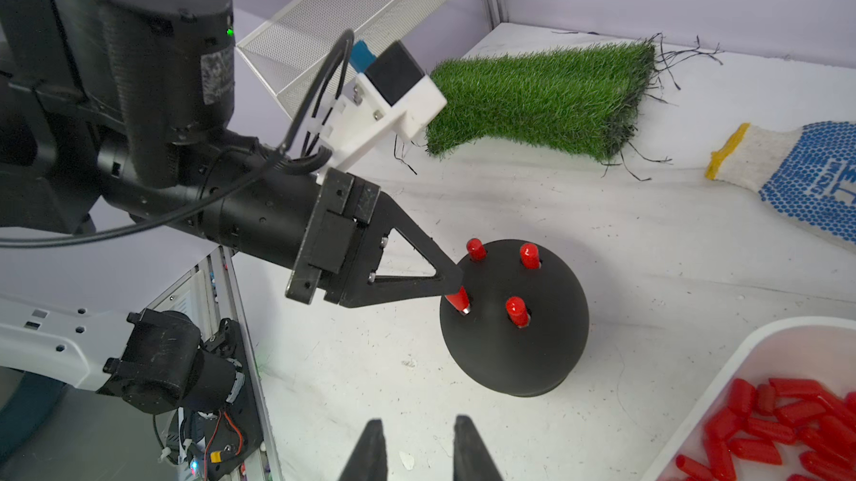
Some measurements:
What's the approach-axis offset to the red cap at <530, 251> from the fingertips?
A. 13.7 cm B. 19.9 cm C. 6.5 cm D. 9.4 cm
A.

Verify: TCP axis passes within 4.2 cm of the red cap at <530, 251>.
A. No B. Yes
A.

